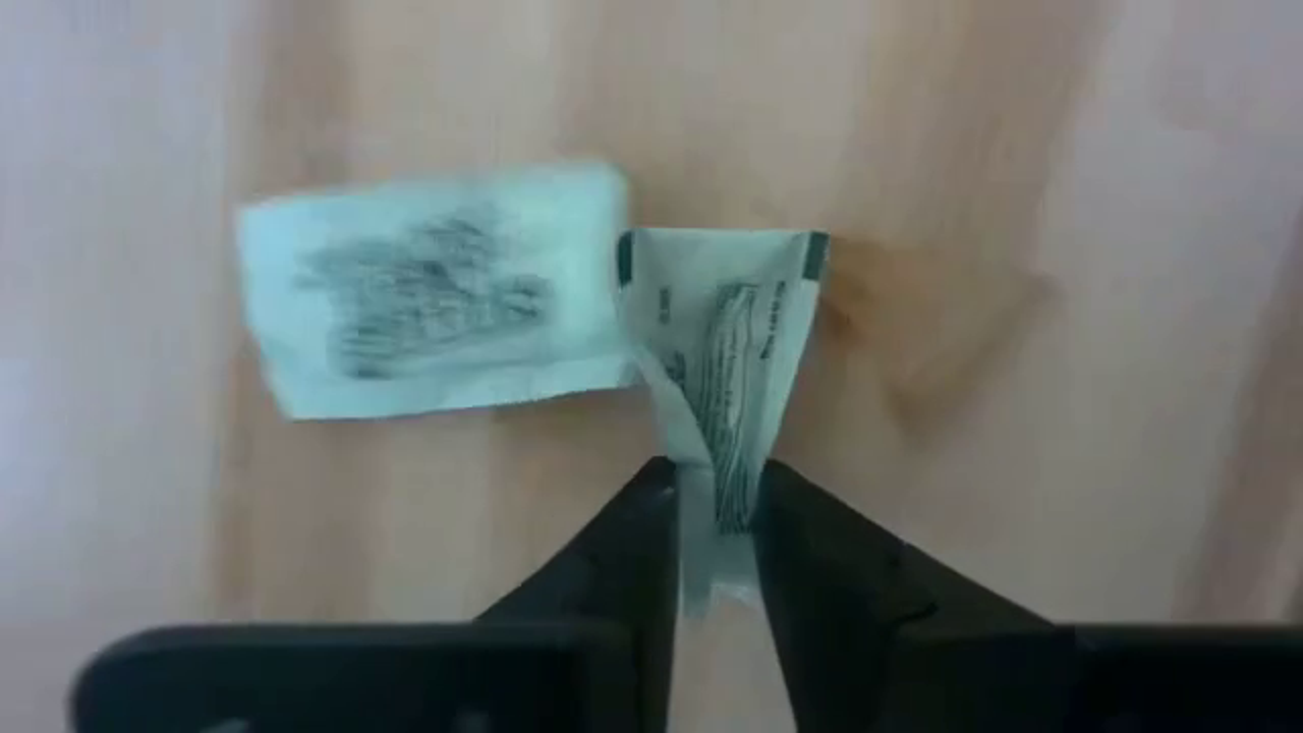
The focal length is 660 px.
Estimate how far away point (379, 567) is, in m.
0.115
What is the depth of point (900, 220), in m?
0.101
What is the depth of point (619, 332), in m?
0.098
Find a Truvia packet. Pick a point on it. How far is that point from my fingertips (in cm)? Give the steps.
Where the fingertips would meet: at (718, 488), depth ≈ 11.0 cm
Truvia packet: at (717, 284), depth ≈ 9.6 cm
Ahead = object depth − fingertip depth = 9.6 − 11.0 = -1.4 cm
Right of the fingertips ≈ -0.1 cm
Down from the fingertips ≈ -3.2 cm
Straight-line distance = √(ahead² + right² + down²) = √((-1.4)² + (-0.1)² + (-3.2)²) = 3.5 cm
